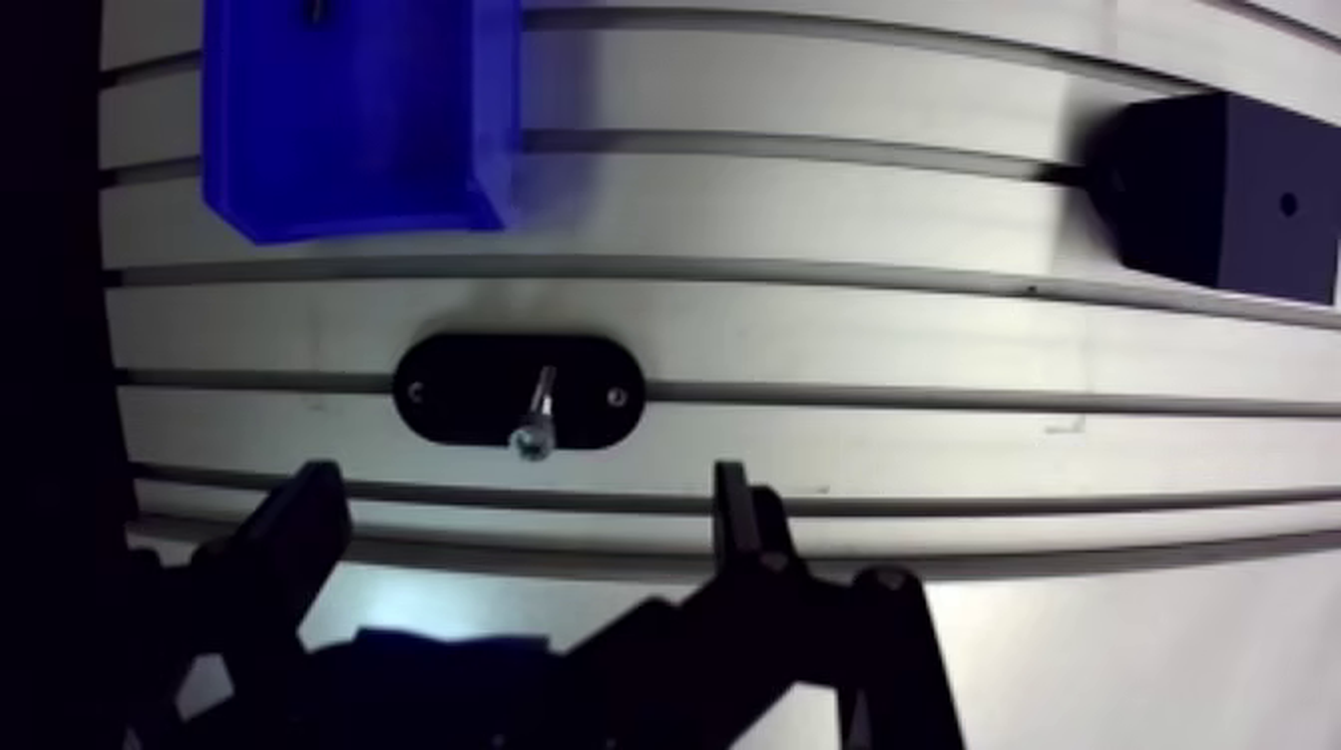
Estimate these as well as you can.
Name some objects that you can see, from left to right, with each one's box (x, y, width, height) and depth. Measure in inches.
blue plastic bin: [202, 0, 319, 243]; 10.7 in
black oval plate: [393, 333, 254, 118]; 11.7 in
silver metal bolt: [509, 365, 48, 96]; 10.4 in
black box: [1086, 94, 255, 211]; 8.4 in

